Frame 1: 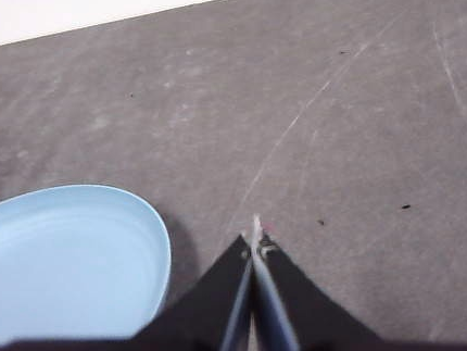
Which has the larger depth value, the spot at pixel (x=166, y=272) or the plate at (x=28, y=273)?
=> the plate at (x=28, y=273)
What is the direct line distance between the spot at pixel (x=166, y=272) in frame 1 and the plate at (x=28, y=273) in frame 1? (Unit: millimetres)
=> 110 millimeters
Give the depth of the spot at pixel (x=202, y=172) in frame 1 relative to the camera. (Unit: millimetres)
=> 379 millimeters
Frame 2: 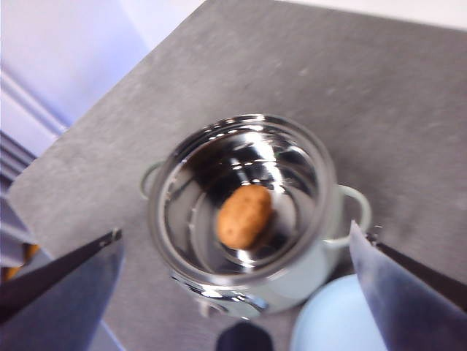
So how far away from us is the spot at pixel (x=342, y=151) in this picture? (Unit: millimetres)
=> 542 millimeters
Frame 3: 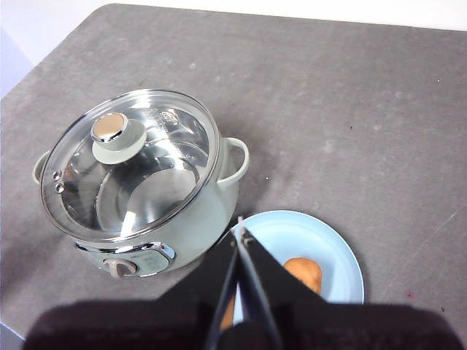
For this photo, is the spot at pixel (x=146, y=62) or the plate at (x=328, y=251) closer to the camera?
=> the plate at (x=328, y=251)
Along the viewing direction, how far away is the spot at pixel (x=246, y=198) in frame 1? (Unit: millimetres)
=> 343 millimeters
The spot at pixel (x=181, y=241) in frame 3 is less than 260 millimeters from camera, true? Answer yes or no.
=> no
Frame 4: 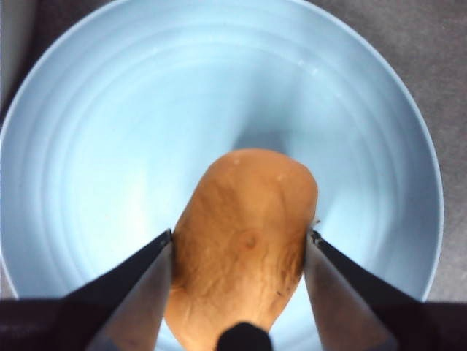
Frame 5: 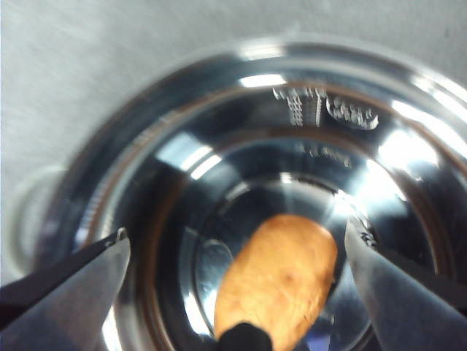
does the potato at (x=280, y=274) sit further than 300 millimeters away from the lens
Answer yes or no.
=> no
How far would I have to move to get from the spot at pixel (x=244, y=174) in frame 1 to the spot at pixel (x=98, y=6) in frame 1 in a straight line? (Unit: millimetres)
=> 518 millimeters
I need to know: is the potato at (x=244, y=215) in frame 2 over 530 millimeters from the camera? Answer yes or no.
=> no
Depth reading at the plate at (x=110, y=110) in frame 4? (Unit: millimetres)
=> 164 millimeters
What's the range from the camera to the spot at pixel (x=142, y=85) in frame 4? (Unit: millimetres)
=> 161 millimeters
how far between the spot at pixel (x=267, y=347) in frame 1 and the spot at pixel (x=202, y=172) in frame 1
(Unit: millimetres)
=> 280 millimeters
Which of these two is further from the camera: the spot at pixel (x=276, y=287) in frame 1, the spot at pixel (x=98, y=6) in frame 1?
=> the spot at pixel (x=98, y=6) in frame 1
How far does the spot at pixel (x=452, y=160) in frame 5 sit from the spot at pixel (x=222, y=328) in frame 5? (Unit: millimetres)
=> 141 millimeters
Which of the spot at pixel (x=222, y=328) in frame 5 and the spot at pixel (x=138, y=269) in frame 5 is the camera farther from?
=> the spot at pixel (x=138, y=269) in frame 5
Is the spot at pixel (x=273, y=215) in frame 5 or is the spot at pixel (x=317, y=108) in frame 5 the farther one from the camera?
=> the spot at pixel (x=273, y=215) in frame 5
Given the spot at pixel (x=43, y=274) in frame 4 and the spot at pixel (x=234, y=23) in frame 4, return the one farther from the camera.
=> the spot at pixel (x=43, y=274) in frame 4
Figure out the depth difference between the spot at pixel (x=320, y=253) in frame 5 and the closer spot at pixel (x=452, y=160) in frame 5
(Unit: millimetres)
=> 28 millimeters
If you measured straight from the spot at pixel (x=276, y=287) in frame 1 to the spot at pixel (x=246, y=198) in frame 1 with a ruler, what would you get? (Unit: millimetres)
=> 245 millimeters
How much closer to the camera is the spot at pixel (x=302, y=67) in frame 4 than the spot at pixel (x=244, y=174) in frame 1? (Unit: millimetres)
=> 215 millimeters
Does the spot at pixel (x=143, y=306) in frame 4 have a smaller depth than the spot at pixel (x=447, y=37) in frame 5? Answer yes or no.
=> yes
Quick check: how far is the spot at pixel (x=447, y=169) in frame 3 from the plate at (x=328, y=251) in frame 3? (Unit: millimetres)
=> 216 millimeters
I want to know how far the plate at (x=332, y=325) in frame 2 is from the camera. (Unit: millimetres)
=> 412 millimeters
